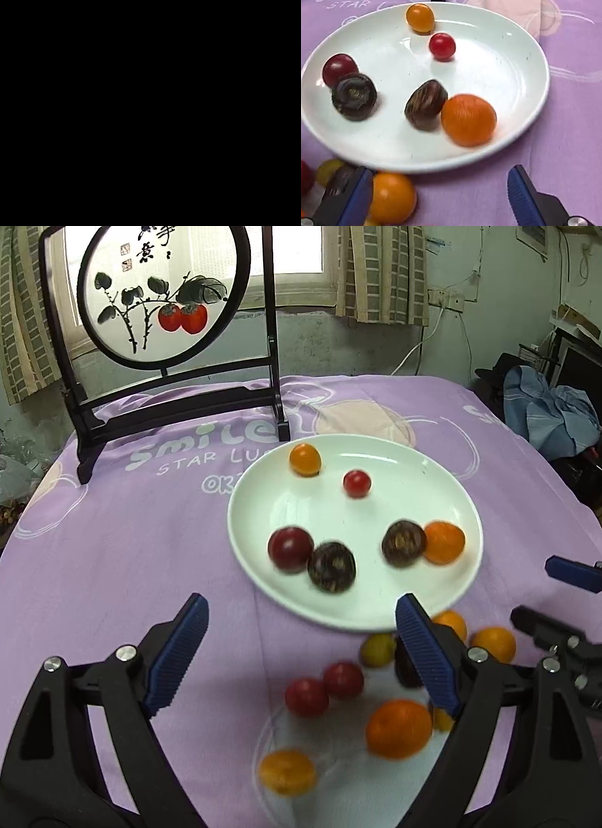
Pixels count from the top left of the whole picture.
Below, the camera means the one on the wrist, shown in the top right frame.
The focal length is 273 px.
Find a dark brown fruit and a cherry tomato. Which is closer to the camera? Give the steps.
Dark brown fruit: at (426, 104), depth ≈ 22.0 cm
Cherry tomato: at (442, 46), depth ≈ 29.0 cm
Comparison: 22.0 < 29.0
Closer: dark brown fruit
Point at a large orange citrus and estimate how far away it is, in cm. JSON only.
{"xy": [469, 119], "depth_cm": 20.3}
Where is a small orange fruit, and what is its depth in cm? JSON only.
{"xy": [420, 17], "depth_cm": 32.7}
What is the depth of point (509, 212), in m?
0.182
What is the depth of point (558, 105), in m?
0.246
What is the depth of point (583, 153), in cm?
20.6
